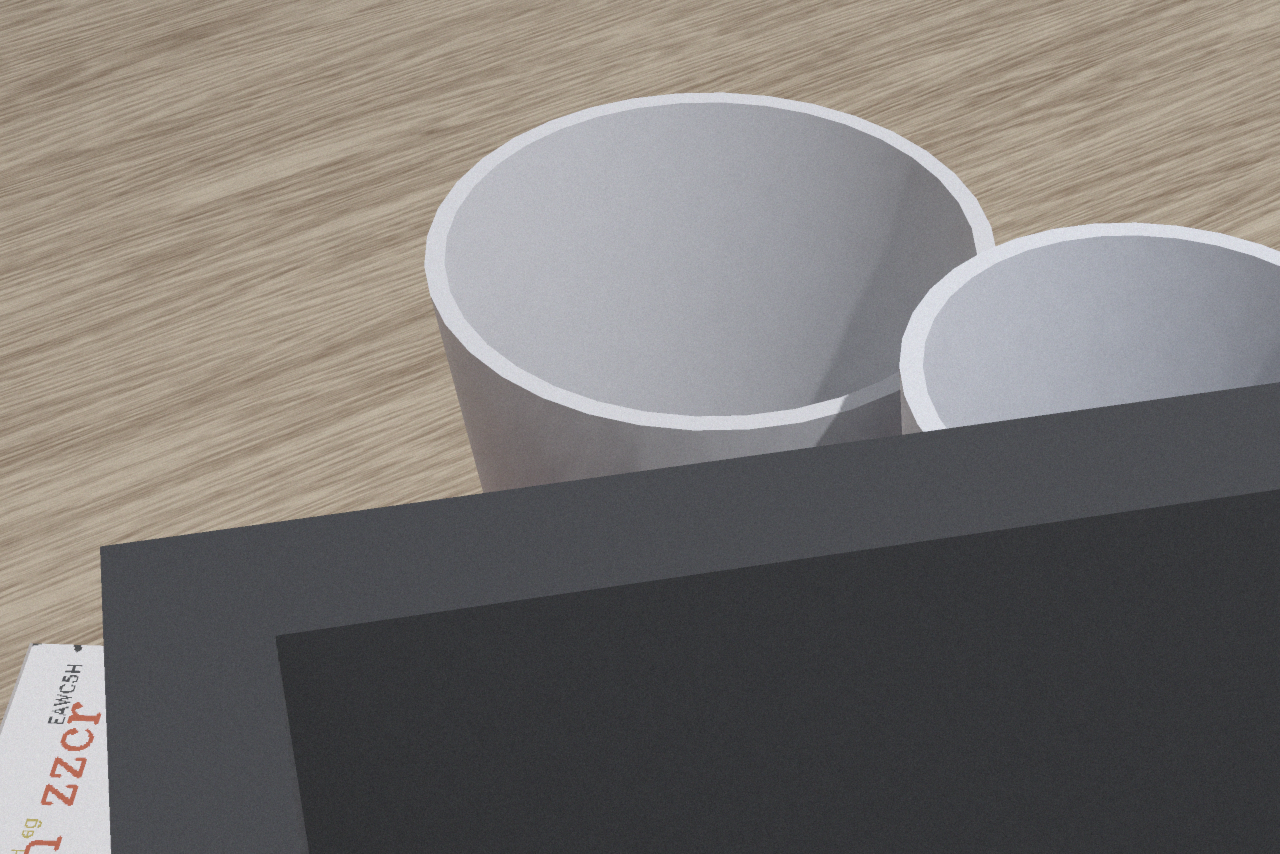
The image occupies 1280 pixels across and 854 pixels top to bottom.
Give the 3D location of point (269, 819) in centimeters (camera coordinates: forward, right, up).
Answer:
(17.1, -2.7, -2.8)

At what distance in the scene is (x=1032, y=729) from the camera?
0.21m

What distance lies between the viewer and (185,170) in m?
1.78

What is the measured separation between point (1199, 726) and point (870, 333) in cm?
18.7

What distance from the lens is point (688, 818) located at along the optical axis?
20.9cm

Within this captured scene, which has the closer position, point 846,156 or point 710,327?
point 846,156

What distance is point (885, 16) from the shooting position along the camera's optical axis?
6.369 ft

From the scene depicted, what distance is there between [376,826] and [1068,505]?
0.06m

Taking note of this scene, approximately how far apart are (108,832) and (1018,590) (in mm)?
148

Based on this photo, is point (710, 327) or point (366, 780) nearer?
point (366, 780)

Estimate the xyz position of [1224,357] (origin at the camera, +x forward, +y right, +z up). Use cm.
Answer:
(33.3, 8.2, 1.0)

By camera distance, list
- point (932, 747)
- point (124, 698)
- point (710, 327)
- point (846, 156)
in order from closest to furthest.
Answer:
point (124, 698), point (932, 747), point (846, 156), point (710, 327)

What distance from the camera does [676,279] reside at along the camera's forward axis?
0.41 meters

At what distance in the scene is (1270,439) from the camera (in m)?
0.20

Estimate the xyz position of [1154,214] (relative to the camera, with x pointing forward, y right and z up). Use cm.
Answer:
(172.4, 37.3, 15.4)

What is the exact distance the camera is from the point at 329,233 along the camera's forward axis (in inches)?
67.64

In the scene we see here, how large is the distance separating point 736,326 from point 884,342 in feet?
0.10

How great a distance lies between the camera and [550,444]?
0.34 meters

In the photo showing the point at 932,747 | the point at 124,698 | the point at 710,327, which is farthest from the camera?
the point at 710,327

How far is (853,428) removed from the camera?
0.33m

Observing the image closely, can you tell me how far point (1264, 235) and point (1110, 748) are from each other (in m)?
1.55

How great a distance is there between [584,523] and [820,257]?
0.687ft
